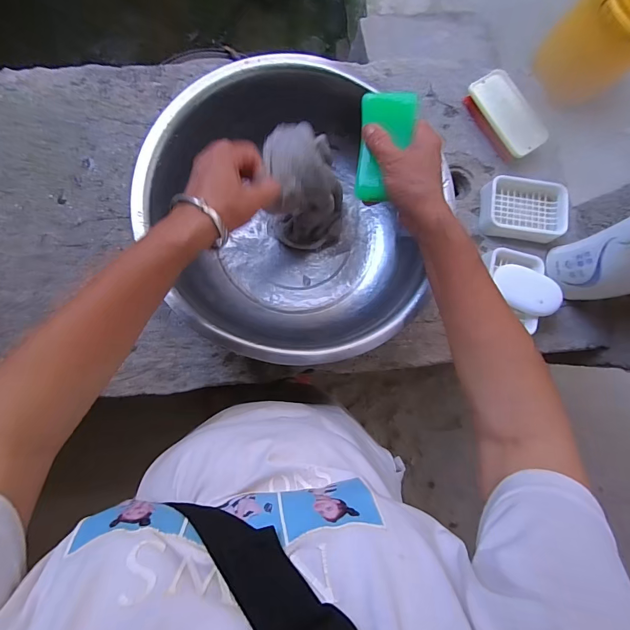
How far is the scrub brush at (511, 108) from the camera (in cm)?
54.7
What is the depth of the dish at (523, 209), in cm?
53.5
